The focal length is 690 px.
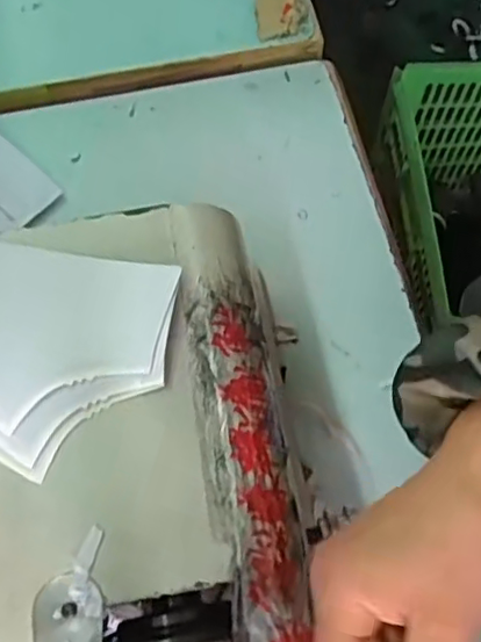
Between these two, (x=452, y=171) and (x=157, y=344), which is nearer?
(x=157, y=344)

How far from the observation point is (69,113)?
63.4 centimetres

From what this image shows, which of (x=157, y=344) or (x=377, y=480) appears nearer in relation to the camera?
(x=157, y=344)

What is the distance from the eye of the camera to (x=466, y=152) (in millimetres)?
1365

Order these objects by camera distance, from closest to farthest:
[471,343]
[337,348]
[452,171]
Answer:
[471,343] → [337,348] → [452,171]

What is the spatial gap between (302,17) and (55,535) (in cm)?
52.9

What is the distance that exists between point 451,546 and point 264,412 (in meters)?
0.14

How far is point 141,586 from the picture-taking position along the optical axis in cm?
34.6

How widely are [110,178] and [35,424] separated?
297mm

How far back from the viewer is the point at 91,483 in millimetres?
368

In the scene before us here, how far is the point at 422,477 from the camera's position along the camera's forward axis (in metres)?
0.30

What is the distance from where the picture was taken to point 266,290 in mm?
561

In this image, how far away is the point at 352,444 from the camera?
0.51 m

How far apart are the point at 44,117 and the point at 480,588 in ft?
1.76

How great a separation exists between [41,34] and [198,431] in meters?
0.49

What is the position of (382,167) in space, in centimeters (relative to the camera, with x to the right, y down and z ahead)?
(26.3, -28.4, 126.5)

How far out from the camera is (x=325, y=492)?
0.50 m

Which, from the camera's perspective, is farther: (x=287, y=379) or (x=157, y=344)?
(x=287, y=379)

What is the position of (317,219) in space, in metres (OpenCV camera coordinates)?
(0.066, -0.087, 0.588)

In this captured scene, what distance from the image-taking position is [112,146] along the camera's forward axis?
616 mm

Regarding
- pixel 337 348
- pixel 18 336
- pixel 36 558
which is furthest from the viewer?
pixel 337 348

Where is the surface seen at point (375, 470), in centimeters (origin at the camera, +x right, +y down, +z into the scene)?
(9.7, 10.7, 50.0)

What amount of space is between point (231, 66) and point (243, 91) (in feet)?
0.10
